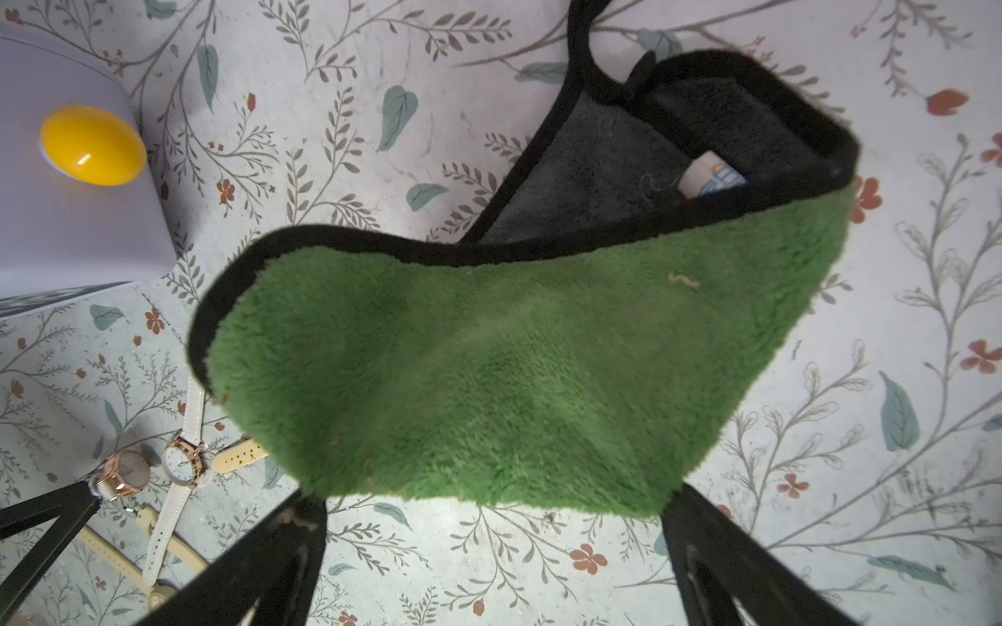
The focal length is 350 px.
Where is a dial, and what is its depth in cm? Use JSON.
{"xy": [179, 466], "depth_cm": 25.2}
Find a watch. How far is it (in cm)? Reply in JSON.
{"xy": [123, 479], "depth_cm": 25.6}
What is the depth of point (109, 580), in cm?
30.4
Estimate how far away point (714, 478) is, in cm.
17.6
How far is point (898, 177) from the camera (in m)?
0.139
